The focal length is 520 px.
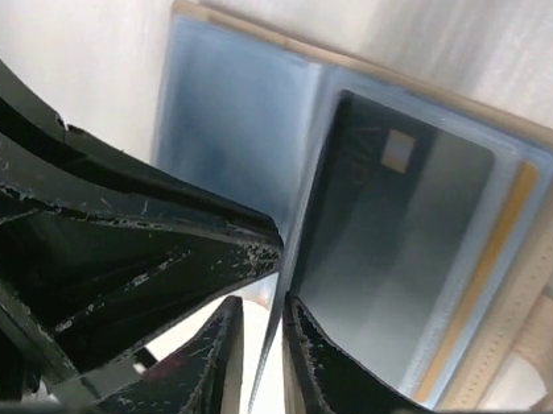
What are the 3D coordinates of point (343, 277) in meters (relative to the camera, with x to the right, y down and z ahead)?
(0.023, 0.024, 0.176)

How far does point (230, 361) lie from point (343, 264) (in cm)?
7.0

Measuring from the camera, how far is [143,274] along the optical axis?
160mm

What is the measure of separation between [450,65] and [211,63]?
0.09 metres

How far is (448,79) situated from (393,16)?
2.5 centimetres

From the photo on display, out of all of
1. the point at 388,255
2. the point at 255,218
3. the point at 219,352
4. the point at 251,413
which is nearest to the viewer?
the point at 219,352

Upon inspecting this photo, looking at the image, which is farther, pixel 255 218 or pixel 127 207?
pixel 255 218

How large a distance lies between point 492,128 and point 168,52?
0.14 metres

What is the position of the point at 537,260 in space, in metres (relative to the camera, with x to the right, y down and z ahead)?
(0.070, 0.014, 0.138)

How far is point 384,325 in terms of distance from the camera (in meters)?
0.17

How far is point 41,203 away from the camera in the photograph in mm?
129

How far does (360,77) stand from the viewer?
15.9 cm

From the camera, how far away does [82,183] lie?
14.5cm

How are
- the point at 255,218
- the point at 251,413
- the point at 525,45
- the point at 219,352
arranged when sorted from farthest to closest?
the point at 251,413
the point at 255,218
the point at 525,45
the point at 219,352

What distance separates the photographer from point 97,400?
1.102 ft

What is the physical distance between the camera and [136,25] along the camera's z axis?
0.763ft

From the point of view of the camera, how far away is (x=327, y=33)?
16.9cm

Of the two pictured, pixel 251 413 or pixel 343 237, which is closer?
pixel 343 237

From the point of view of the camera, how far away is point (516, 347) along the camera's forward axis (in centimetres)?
14.4

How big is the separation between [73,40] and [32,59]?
0.05 meters

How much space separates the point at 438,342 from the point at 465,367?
1.1cm

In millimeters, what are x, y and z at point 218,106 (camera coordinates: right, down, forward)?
(-22, -39, 201)

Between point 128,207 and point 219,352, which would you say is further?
point 128,207
